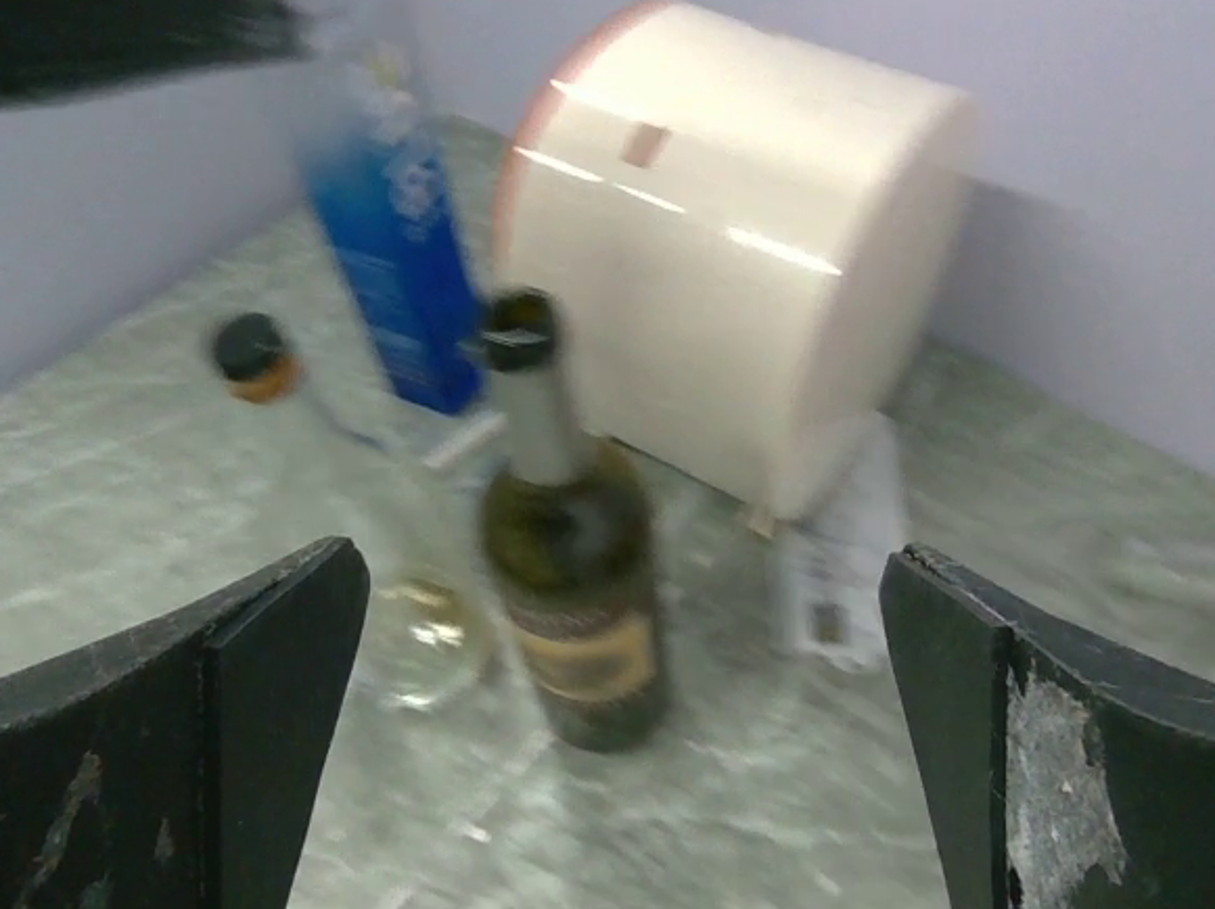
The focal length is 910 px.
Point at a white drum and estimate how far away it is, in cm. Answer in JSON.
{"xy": [730, 193], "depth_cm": 39.8}
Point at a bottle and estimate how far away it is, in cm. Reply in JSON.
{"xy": [565, 500], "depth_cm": 32.7}
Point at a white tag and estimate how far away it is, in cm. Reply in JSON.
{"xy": [835, 548], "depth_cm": 55.2}
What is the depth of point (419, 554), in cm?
56.7
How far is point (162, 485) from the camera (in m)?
0.615
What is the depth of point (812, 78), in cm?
42.6
